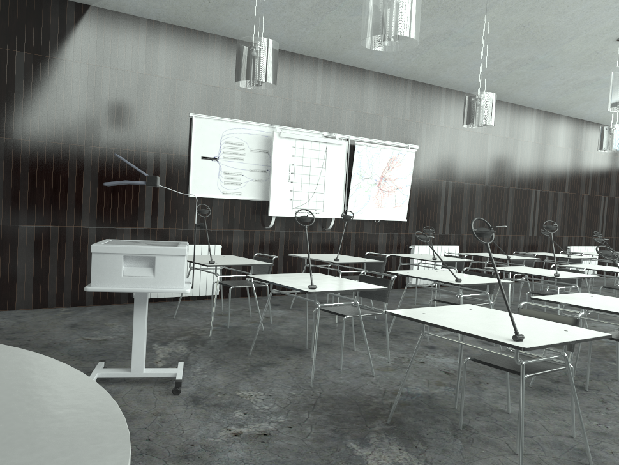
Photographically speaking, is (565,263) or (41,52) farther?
(565,263)

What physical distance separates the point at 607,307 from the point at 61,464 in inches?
141

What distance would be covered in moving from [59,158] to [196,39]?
2.16 meters

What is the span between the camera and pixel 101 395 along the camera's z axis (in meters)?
1.33

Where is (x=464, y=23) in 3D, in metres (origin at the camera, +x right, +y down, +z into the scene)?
(2.02, -2.71, 7.37)

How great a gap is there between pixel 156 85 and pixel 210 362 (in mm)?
3626

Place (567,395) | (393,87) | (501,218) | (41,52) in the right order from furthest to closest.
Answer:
(501,218) → (393,87) → (41,52) → (567,395)

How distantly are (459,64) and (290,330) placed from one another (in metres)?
5.14

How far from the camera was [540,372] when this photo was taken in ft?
9.71

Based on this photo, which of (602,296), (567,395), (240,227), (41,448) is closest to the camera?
(41,448)

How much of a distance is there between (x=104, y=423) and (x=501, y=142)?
991cm

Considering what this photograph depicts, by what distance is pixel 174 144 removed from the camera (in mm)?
6656

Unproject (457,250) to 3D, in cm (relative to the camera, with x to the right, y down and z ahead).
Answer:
(247, 30, 948)

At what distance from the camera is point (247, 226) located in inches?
287

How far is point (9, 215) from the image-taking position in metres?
5.71

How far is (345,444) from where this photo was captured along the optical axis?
2.93 meters

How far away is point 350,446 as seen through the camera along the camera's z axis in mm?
2922

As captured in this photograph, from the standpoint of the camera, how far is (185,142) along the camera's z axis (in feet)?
22.1

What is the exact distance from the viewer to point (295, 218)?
13.2 ft

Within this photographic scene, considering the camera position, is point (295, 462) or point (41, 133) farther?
point (41, 133)

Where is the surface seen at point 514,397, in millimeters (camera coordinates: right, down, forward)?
(1381, 1110, 3829)

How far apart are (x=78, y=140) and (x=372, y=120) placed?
13.7 ft

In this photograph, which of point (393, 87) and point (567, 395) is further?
point (393, 87)
